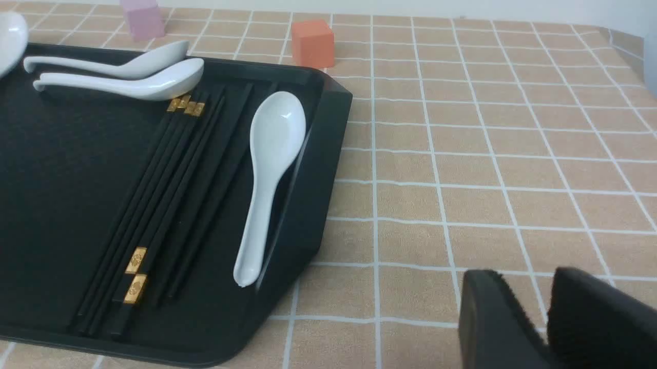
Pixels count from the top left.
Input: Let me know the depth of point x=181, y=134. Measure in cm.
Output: 39.5 cm
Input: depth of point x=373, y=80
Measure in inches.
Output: 18.9 in
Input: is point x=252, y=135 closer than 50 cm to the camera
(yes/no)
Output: yes
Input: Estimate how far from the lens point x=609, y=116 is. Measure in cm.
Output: 43.9 cm
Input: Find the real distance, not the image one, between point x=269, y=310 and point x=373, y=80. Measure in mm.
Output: 290 mm
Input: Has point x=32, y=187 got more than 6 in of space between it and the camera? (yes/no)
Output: yes
